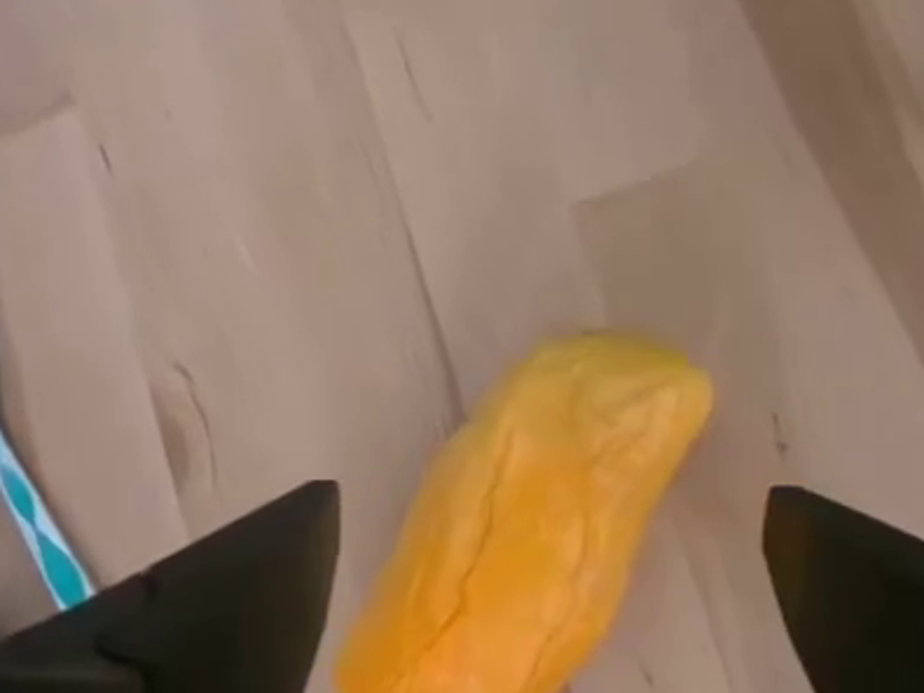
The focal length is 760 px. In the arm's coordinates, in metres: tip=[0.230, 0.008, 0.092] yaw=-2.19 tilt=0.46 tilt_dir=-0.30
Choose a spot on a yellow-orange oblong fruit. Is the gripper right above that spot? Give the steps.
Yellow-orange oblong fruit: at (511, 539)
Where the gripper would land: (584, 483)
Error right in the picture ≈ -0.016 m
Error up in the picture ≈ -0.012 m
Picture right, in the arm's axes = (cos(yaw), sin(yaw)) = (cos(-2.19), sin(-2.19)) = (-0.580, -0.814)
Picture up, in the arm's axes = (-sin(yaw), cos(yaw)) = (0.814, -0.580)
Move = error right * picture right + error up * picture up = -0.016 * (-0.580, -0.814) + (-0.012) * (0.814, -0.580) = (0.000, 0.020) m
Goal = tip + move = (0.230, 0.008) + (0.000, 0.020) = (0.230, 0.028) m
Length of the move = sqrt(0.000^2 + 0.020^2) = 0.02000 m
Lined up (within 0.02 m)? 0.02000 >= 0.02, so no
